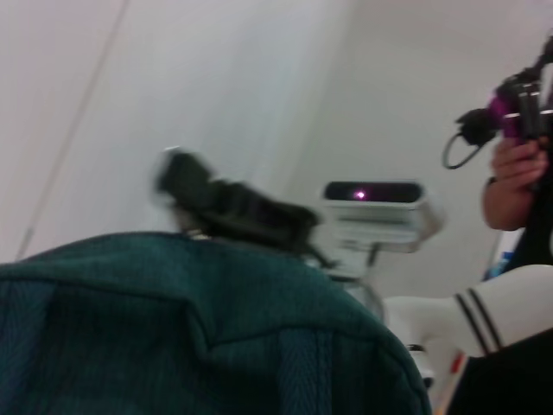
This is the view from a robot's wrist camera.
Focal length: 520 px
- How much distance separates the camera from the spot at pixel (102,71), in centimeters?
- Approximately 61.3cm.
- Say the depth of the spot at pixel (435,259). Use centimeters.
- Approximately 150.5cm.
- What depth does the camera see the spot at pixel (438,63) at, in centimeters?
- Approximately 153.9cm.
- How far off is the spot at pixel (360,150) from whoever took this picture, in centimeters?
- Approximately 154.5cm.
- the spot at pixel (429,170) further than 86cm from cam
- Yep.
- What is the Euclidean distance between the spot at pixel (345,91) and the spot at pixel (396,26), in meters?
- Approximately 0.242m.
